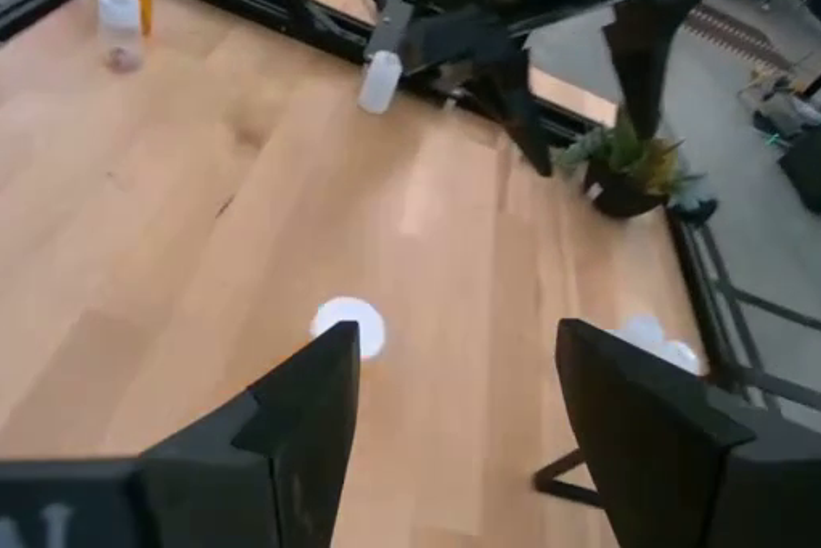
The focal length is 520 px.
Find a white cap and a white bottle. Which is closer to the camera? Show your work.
White cap: pixel (119, 2), depth ≈ 44.4 cm
White bottle: pixel (383, 74), depth ≈ 54.7 cm
Depths: 44.4 < 54.7
Closer: white cap
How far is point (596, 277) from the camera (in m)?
0.543
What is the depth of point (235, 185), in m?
0.444
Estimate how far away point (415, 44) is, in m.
0.253
